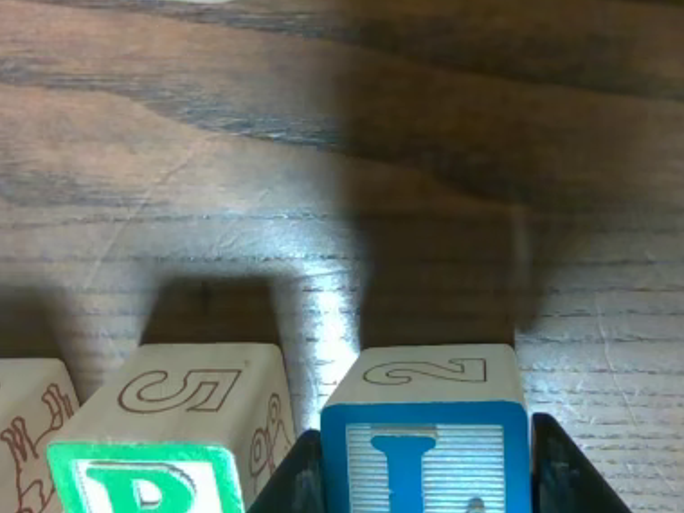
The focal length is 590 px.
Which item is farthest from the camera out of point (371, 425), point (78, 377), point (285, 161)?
point (78, 377)

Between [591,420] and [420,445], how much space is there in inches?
2.05

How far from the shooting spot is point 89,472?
0.096 metres

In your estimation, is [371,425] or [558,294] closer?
[371,425]

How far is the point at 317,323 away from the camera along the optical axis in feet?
0.374

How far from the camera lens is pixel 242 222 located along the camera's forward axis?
4.28 inches

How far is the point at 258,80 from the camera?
0.325ft

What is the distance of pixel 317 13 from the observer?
0.093m

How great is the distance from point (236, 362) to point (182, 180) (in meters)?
0.034

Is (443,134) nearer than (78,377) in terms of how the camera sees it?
Yes

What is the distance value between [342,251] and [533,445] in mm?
47

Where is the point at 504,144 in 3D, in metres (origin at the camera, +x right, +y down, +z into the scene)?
(0.027, -0.019, 0.096)

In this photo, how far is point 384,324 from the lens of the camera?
0.366 ft

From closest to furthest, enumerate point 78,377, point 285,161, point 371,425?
point 371,425, point 285,161, point 78,377

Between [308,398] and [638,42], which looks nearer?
[638,42]

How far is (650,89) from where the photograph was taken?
0.088m

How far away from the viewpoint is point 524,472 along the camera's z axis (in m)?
0.071

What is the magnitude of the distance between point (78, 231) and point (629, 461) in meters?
0.118

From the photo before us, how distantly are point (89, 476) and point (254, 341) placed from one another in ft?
0.117

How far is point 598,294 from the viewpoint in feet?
0.335

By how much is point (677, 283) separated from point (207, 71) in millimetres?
90

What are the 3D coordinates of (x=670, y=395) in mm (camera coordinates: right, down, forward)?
(64, 27, 107)

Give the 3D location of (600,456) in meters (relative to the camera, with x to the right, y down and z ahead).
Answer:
(0.053, 0.041, 0.115)
